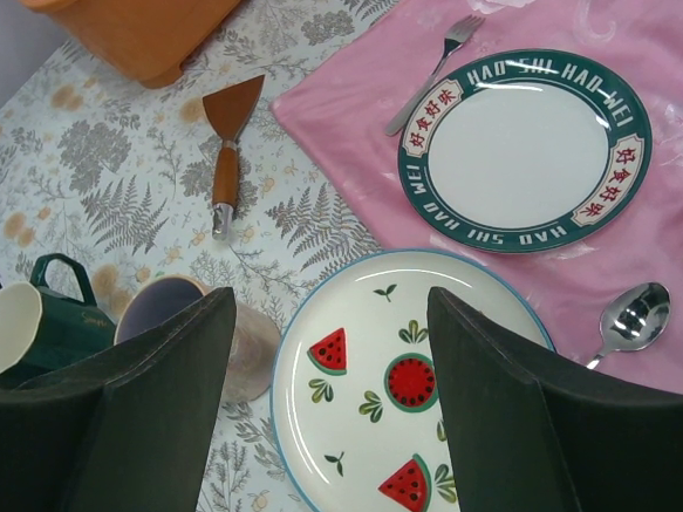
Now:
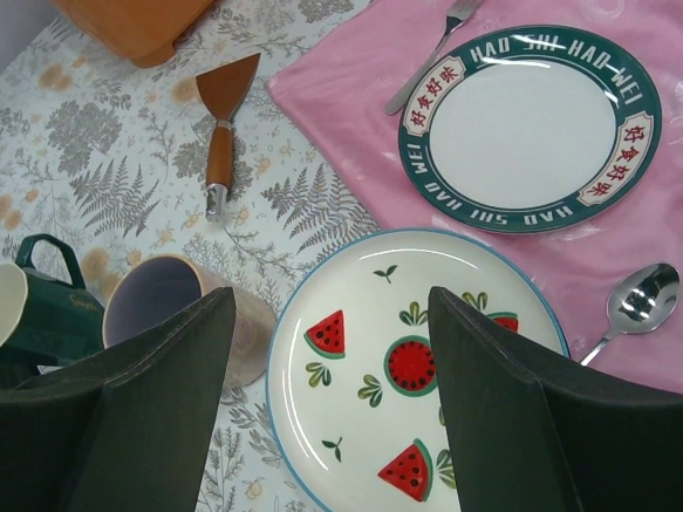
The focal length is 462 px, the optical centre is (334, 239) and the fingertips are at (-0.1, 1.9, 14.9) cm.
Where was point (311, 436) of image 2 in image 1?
[313, 450]
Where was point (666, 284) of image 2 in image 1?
[656, 303]
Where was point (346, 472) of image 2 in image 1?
[347, 486]
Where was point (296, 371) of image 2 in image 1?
[300, 387]
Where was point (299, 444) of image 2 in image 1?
[302, 458]
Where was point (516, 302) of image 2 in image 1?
[510, 321]
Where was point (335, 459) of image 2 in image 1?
[337, 473]
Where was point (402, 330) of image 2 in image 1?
[401, 348]
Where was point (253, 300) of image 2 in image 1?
[258, 317]
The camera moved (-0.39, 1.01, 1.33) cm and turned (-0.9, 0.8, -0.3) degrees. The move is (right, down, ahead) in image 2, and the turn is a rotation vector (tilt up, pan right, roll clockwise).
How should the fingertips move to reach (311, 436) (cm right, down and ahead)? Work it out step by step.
Same point in image 1: (313, 450)
Lens distortion: small
With the camera's turn undone = (313, 450) rotated by (0.9, -0.8, 0.3) degrees = (306, 441)
Disparity in x = 306 − 311 = -5 px, too small to triangulate
Estimated depth ≈ 32.3 cm
Right of the camera = (x − centre x) × depth ÷ focal length = (311 − 334) × 32.3 ÷ 462 = -1.6 cm
Down from the camera = (y − centre y) × depth ÷ focal length = (436 − 239) × 32.3 ÷ 462 = 13.8 cm
From the fingertips = (right, down, depth) − fingertips = (-1.6, 13.8, 32.3) − (-0.1, 1.9, 14.9) = (-1.5, 11.9, 17.4) cm
Between the fingers? no
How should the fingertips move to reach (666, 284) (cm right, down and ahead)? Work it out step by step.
Same point in image 1: (656, 303)
Lens distortion: small
With the camera's turn undone = (656, 303) rotated by (0.9, -0.8, 0.3) degrees = (646, 297)
Disparity in x = 646 − 666 = -20 px
Pixels from centre = 646 − 334 = 312 px
Depth = (focal length × move right − pixels from centre × move ahead) ÷ disparity = (462 × (-0.39) − 312 × 1.33) ÷ (-20) = (-180.18 − 414.96) ÷ (-20) = -595.14 ÷ (-20) = 29.8 cm
Right of the camera ≈ 21.7 cm
Down from the camera ≈ 2.9 cm
From the fingertips = (right, down, depth) − fingertips = (21.7, 2.9, 29.8) − (-0.1, 1.9, 14.9) = (21.8, 1.0, 14.9) cm
Between the fingers? no
